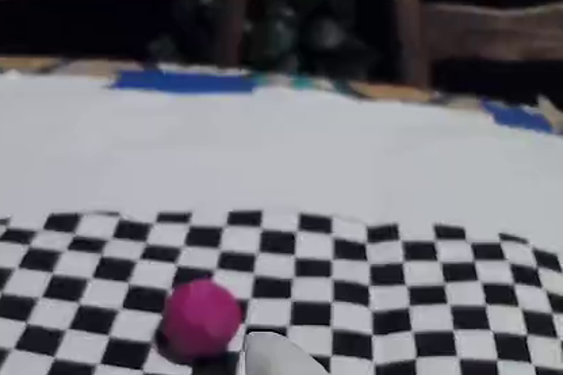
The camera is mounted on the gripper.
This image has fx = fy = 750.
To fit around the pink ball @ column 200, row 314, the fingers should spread 1.2 inches.
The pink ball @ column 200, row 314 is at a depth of 12.1 inches.
